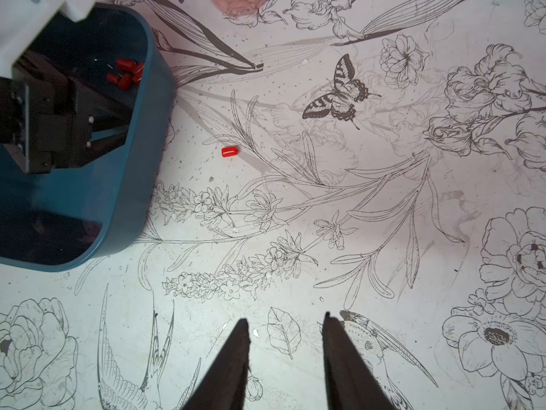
The point at [161, 355] is at a depth of 25 centimetres.
The point at [459, 137] sits 24 centimetres from the camera.
A string stretched from the point at [459, 137] to the point at [321, 88] would measure 16 centimetres.
The vector from the point at [189, 215] to the point at [522, 109] has a length of 39 centimetres.
Seen from the camera, the point at [365, 262] lies at a depth of 24 centimetres.
In camera coordinates, the point at [522, 109] has a depth of 24 centimetres.
The distance from the point at [365, 262] to the point at [239, 166] is 17 centimetres.
